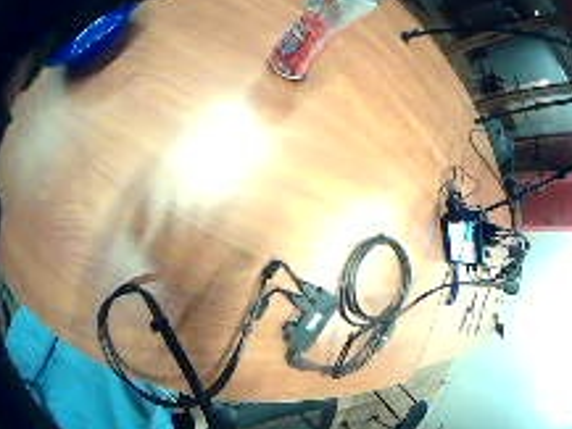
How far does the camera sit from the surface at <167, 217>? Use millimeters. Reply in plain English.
The surface at <167, 217> lies at roughly 171 mm from the camera.

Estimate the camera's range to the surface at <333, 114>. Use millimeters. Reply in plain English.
Relative to the camera, the surface at <333, 114> sits at a depth of 253 mm.

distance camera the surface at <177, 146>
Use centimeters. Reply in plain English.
In this image, the depth of the surface at <177, 146> is roughly 18.3 cm.

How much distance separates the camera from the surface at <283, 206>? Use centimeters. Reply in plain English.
The surface at <283, 206> lies at roughly 21.2 cm from the camera.

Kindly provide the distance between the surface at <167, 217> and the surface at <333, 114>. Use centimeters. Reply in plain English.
A straight line from the surface at <167, 217> to the surface at <333, 114> would be 23.4 cm long.

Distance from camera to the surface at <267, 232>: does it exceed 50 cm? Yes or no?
no

